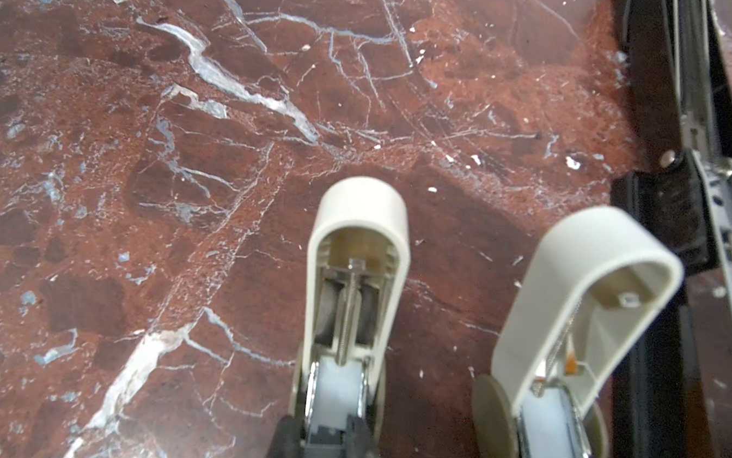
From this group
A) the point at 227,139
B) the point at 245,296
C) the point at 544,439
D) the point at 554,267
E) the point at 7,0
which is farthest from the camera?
the point at 7,0

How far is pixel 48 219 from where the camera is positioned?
0.141m

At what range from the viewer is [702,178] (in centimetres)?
14.4

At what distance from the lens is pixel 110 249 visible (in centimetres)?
13.9

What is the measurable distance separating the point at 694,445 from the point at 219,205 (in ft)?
0.577

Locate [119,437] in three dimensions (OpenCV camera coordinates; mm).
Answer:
(-84, 66, 116)

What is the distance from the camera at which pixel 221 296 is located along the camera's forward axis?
0.450ft

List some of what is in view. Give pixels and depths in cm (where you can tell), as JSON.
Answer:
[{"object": "cream mini stapler", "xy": [354, 261]}, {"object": "long black stapler", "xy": [690, 120], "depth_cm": 15.8}]

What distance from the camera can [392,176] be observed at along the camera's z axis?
166 millimetres

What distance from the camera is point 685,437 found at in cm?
12.7

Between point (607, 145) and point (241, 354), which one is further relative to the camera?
point (607, 145)

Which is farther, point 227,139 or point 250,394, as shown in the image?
point 227,139

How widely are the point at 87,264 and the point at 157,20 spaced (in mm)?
133

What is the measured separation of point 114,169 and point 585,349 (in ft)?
0.610

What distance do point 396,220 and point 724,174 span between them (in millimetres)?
134

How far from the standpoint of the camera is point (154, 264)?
139mm

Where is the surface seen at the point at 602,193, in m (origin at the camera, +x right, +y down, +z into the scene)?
(0.100, -0.015, 0.173)

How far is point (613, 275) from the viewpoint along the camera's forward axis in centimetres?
8.7
